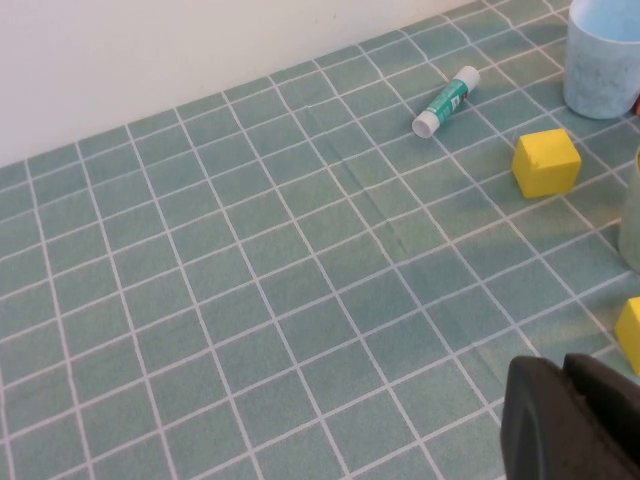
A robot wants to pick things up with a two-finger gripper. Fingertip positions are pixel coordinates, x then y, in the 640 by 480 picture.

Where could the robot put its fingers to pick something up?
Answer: [[501, 196], [577, 146]]

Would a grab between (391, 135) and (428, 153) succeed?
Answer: No

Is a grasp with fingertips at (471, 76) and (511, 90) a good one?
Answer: No

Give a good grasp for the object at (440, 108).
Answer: [[431, 99], [469, 114]]

